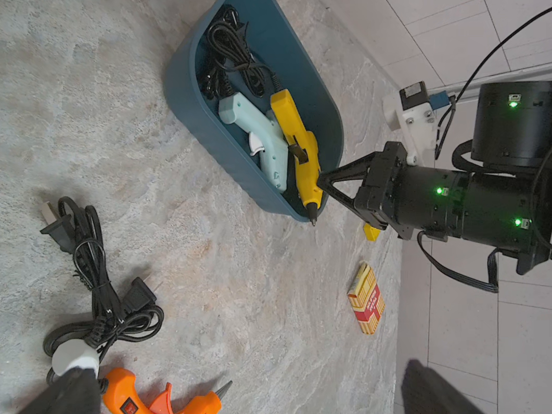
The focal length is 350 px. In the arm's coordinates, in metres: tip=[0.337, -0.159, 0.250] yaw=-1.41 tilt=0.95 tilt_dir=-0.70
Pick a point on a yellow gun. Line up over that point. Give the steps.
Yellow gun: pixel (299, 138)
Spot straight below the gripper: (17, 279)
Error right in the image ≈ 0.281 m
Error up in the image ≈ 0.133 m
Image right, in the arm's axes = (cos(yaw), sin(yaw)) = (cos(-1.41), sin(-1.41)) = (0.160, -0.987)
Image up, in the arm's axes = (-sin(yaw), cos(yaw)) = (0.987, 0.160)
Move = error right · image right + error up · image up = 0.281 · (0.160, -0.987) + 0.133 · (0.987, 0.160) = (0.176, -0.256) m
Target = tip + move = (0.337, -0.159) + (0.176, -0.256) = (0.513, -0.415) m
Distance to move = √(0.176² + (-0.256)²) = 0.311 m
Lined up before moving (within 0.02 m)? 0.311 ≥ 0.02, so no
